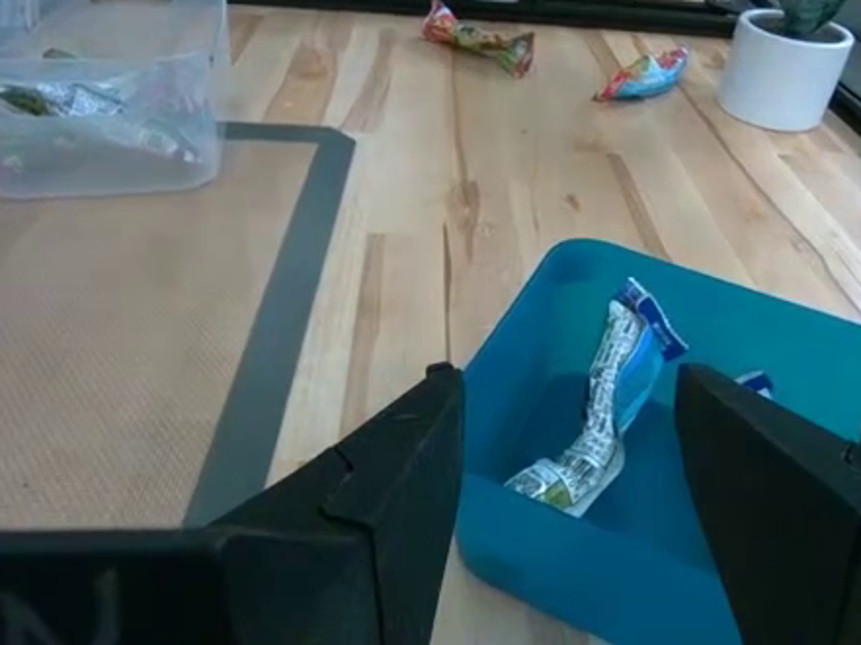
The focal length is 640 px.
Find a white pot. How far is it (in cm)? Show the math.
Pixel: (781, 75)
Opposite edges: (728, 56), (833, 85)
Span in pixels = √((833 − 728)² + (85 − 56)²) = 109 px
Actual span ≈ 8.9 cm
Distance = focal length × actual span / span in pixels = 640 × 8.9 / 109 = 52.3 cm
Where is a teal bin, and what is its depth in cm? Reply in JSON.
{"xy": [612, 567], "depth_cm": 17.5}
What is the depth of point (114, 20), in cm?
56.4
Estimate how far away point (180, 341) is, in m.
0.285
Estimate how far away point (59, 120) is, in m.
0.324
